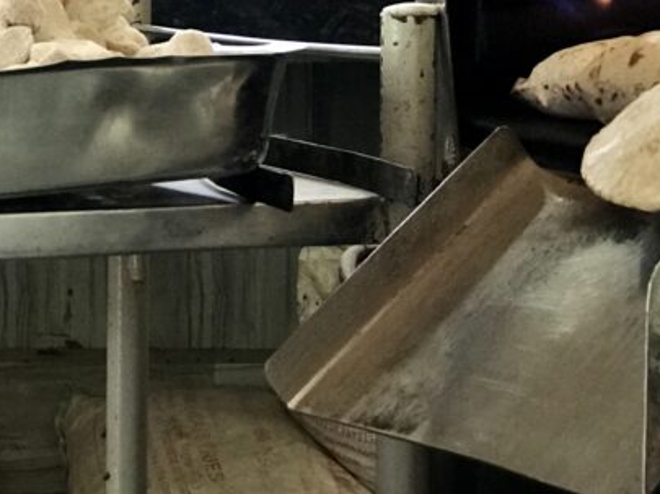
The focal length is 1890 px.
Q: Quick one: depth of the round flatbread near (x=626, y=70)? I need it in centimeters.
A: 141.3 centimeters
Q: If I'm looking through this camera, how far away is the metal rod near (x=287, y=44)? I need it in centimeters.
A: 130.0 centimeters
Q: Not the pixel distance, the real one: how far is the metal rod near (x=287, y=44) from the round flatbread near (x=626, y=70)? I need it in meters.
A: 0.281 meters
